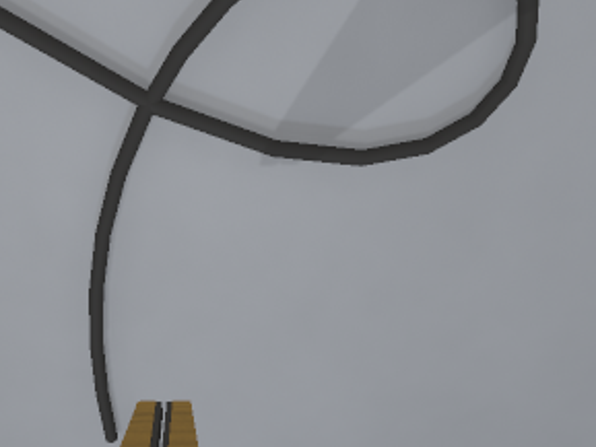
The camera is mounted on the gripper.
Check whether the distance from the camera to the point at [510, 104] exceeds 250 mm. Answer: No.
Which would the camera see as farther away: the point at [69, 128] or the point at [21, 349]? Answer: point at [21, 349]
How far does the point at [312, 114] lie from the point of view of this shot? (Unit: millimetres) Answer: 152
Could you check which is nearer to the camera, the point at [452, 272] or the point at [293, 52]? Answer: point at [293, 52]
depth from camera for the point at [308, 104]
(Unit: millimetres) Answer: 150
How far apart, point to point, are the point at [293, 52] and the point at [452, 272]? (Unit: millimetres) Answer: 102
